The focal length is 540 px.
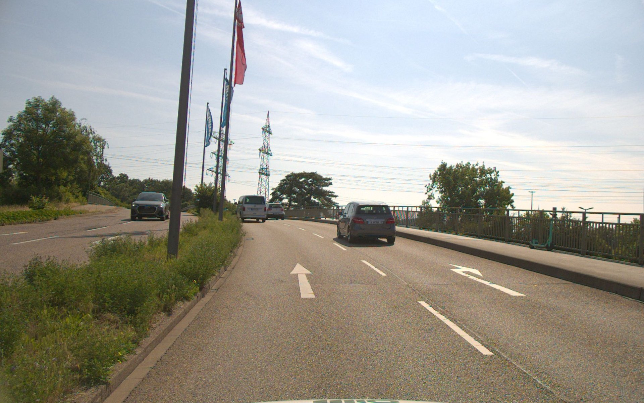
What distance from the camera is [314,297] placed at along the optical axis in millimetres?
8776

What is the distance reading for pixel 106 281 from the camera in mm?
6231

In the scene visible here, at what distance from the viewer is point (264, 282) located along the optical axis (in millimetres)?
10351

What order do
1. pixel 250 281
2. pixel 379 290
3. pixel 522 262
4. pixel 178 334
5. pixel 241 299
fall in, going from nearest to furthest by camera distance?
pixel 178 334, pixel 241 299, pixel 379 290, pixel 250 281, pixel 522 262

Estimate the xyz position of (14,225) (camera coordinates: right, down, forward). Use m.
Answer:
(-12.56, 1.05, 21.74)

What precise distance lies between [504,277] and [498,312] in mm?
3795

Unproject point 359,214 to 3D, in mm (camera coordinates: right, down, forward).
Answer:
(1155, 564, 19383)

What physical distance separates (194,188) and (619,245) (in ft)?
127

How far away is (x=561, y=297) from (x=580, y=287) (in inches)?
50.3

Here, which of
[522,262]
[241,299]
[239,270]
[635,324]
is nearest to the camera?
[635,324]

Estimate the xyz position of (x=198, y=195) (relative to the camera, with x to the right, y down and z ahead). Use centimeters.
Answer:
(-1129, -18, 4727)

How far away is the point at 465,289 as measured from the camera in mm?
9706

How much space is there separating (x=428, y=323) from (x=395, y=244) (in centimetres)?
1318

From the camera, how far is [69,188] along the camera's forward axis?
5053cm

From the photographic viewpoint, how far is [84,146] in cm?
4126

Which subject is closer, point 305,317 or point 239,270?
point 305,317

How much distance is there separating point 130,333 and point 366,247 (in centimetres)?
1357

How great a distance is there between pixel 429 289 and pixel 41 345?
676cm

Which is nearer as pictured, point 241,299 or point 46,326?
point 46,326

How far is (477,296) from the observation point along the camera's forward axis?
9.03m

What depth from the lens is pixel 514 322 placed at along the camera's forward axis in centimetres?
698

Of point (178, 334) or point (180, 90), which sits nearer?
point (178, 334)

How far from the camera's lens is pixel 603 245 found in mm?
14953
